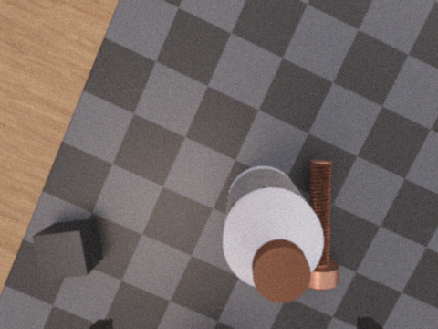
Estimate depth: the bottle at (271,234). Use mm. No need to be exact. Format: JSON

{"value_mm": 220}

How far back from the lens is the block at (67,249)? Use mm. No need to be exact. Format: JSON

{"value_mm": 339}

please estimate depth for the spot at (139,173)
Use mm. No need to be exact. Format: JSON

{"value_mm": 367}

